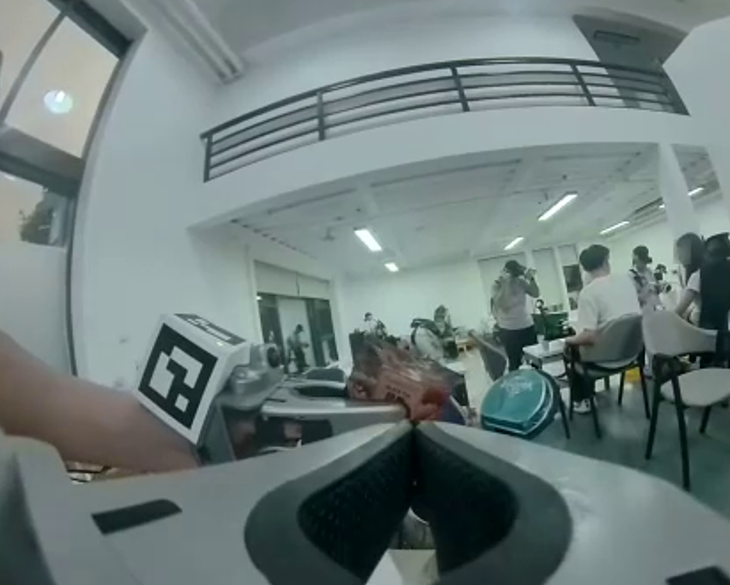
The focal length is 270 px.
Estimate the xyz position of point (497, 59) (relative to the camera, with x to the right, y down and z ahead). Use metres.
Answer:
(1.484, -2.871, 2.357)

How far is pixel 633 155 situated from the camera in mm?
2405

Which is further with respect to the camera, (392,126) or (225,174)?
(225,174)

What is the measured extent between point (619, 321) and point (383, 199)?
313.6 centimetres

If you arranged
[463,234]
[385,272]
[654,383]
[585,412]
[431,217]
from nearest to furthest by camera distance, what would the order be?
[654,383]
[585,412]
[431,217]
[463,234]
[385,272]

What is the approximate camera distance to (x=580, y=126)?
196.5 centimetres

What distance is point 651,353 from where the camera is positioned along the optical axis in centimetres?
85.2

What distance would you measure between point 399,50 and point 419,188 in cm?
194.0

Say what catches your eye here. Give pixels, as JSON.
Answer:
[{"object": "tea bag", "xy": [406, 382]}]

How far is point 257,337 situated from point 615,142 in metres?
5.312

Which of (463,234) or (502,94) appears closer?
(502,94)

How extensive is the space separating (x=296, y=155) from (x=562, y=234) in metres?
5.677

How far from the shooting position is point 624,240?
483.7 centimetres

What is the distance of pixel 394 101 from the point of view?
8.649 feet

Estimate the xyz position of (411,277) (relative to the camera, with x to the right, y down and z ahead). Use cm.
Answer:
(105.6, -34.1, 597.9)

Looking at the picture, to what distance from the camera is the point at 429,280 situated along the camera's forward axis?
587.3cm

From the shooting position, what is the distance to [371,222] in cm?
431.4

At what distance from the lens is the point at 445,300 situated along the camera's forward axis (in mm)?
5785
